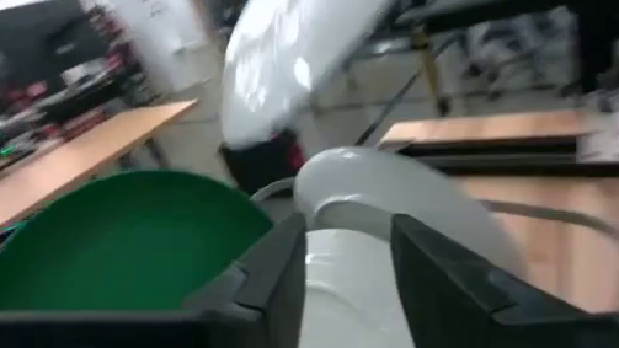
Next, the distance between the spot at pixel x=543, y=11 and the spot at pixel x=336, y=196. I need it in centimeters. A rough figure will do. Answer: About 73cm, straight-line.
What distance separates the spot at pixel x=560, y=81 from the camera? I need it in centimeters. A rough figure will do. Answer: I'd say 236cm.
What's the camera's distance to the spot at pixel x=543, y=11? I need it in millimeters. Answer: Roughly 767mm from the viewpoint.
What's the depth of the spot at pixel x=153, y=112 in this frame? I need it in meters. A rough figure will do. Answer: It's 2.02m away.
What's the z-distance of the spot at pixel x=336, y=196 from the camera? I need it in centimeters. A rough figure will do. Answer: It's roughly 30cm from the lens.
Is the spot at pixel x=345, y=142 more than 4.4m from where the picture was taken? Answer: no
